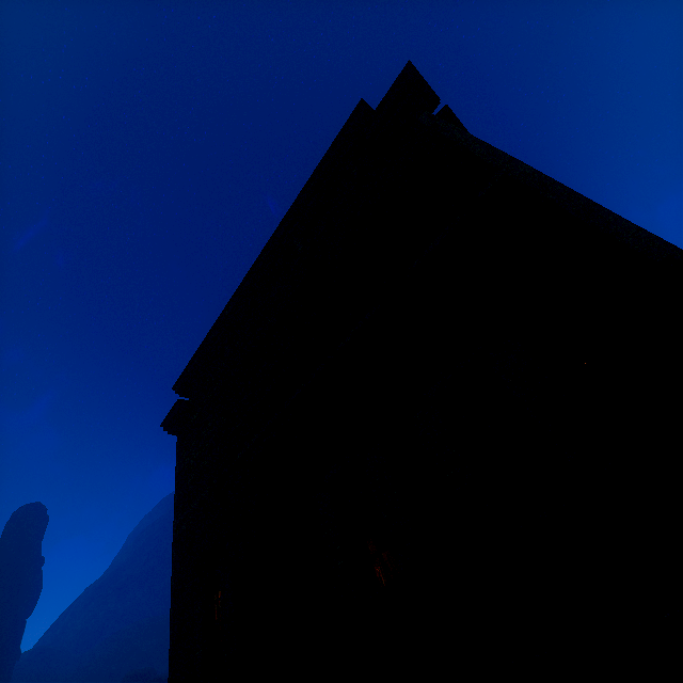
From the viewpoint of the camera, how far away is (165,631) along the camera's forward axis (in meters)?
64.3

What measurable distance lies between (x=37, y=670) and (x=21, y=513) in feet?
89.3

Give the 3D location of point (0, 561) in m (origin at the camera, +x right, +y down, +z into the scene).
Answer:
(-56.51, 36.52, 56.59)

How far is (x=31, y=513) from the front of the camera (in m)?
62.9

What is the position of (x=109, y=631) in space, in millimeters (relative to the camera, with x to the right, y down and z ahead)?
(-50084, 62519, 73688)

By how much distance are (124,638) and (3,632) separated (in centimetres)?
1950

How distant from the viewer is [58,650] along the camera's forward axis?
6550 centimetres

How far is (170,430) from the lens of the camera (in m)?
10.1

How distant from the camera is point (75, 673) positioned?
194 ft

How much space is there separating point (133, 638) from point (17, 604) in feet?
66.7

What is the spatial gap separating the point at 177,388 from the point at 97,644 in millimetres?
98125

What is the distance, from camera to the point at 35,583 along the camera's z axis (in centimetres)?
5791

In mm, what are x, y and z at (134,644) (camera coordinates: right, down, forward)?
(-36999, 54208, 61188)

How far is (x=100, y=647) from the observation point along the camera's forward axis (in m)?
63.0

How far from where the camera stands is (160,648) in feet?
201

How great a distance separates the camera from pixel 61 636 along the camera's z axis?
74.6 meters
